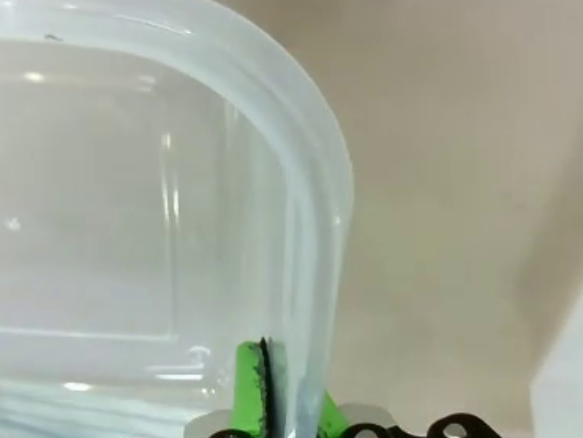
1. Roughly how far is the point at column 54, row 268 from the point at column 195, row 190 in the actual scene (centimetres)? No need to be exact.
around 7 cm
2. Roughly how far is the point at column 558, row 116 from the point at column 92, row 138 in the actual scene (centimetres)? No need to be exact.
around 17 cm
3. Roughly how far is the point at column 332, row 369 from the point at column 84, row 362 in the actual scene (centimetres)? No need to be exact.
around 12 cm
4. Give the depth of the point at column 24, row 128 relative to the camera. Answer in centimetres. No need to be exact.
around 18 cm
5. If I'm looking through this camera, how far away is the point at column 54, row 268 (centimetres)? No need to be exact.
around 22 cm
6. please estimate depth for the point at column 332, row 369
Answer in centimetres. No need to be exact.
around 27 cm
